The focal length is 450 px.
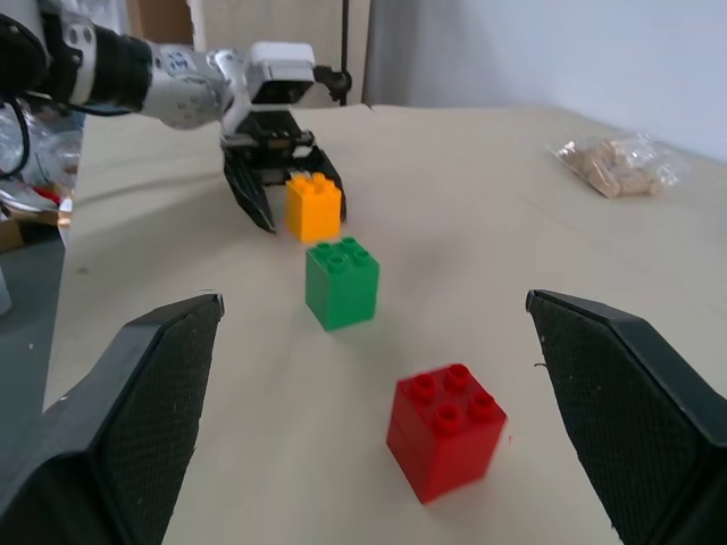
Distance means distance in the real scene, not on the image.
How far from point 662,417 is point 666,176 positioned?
0.544m

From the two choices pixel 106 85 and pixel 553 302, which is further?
pixel 106 85

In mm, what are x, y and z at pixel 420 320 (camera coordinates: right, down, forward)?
(40, 30, 278)

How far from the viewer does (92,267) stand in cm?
29.4

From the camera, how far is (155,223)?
1.128 ft

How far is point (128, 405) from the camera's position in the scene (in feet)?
0.199

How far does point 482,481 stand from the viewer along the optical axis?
0.623 feet

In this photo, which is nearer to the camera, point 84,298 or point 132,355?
point 132,355

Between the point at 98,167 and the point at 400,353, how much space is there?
1.164 ft

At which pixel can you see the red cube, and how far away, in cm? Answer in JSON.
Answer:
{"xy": [445, 429], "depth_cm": 15.4}

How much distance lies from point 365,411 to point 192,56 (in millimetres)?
312

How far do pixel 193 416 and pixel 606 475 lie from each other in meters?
0.073

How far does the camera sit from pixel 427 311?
287mm

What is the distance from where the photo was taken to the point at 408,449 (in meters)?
0.177

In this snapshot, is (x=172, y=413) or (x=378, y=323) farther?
(x=378, y=323)

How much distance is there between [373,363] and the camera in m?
0.244

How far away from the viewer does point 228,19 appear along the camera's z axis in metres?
1.015

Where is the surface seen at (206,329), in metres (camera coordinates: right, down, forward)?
(-0.032, 0.012, 0.094)
